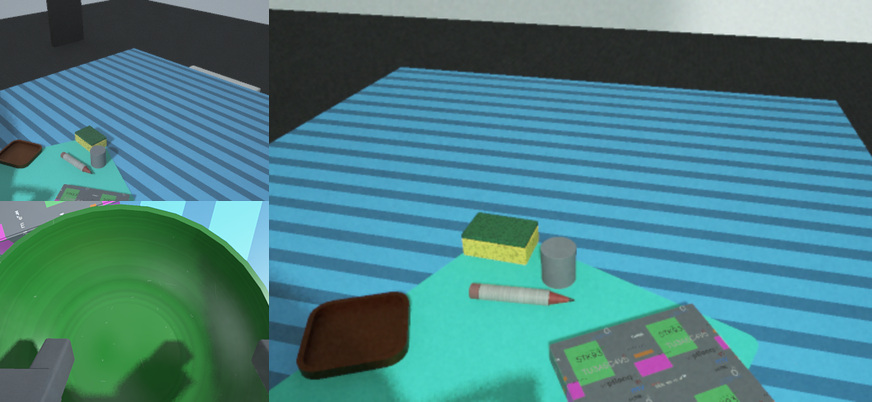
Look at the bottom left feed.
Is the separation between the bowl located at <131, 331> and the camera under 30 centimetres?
yes

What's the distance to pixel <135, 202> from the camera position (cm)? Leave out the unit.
18.3

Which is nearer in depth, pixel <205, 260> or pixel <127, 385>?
pixel <205, 260>

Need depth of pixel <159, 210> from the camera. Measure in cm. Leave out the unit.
13.0

